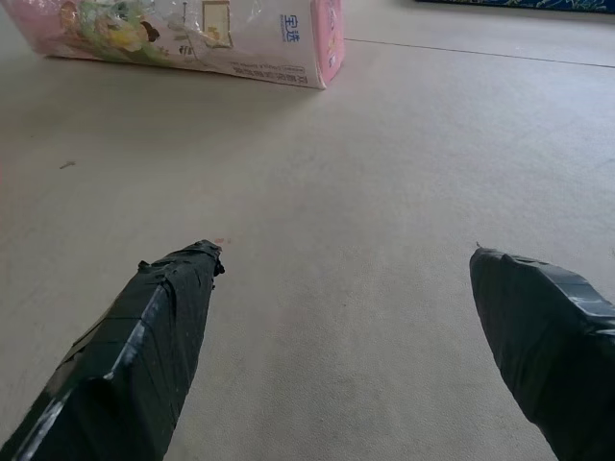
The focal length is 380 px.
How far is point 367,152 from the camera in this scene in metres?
0.198

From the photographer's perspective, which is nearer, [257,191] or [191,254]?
[191,254]

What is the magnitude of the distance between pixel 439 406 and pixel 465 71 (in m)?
0.215

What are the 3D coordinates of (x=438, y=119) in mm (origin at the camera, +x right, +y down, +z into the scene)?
(77, -62, 213)

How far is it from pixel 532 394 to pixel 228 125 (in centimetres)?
19.9

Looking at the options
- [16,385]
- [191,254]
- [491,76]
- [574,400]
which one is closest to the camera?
[574,400]

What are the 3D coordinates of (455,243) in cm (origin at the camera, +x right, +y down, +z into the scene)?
(6.2, 0.5, 15.5)

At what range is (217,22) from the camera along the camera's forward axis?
0.734 ft

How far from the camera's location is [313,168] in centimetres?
19.2

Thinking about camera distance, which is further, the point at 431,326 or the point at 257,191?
the point at 257,191

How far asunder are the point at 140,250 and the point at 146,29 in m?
0.162

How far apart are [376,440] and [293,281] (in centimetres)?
6.2

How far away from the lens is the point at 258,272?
0.151 m

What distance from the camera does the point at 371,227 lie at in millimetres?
164

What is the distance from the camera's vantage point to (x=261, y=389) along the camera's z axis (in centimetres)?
12.0

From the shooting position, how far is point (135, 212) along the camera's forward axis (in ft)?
0.586

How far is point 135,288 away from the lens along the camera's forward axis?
0.071 meters

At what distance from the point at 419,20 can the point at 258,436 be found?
32.0 cm

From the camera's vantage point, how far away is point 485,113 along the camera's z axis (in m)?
0.214

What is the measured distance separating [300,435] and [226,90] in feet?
0.699

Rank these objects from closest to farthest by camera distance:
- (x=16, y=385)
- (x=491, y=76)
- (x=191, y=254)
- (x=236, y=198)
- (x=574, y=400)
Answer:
(x=574, y=400) < (x=191, y=254) < (x=16, y=385) < (x=236, y=198) < (x=491, y=76)

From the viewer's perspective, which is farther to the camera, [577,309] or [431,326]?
[431,326]

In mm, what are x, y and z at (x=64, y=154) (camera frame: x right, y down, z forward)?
(-137, -44, 216)
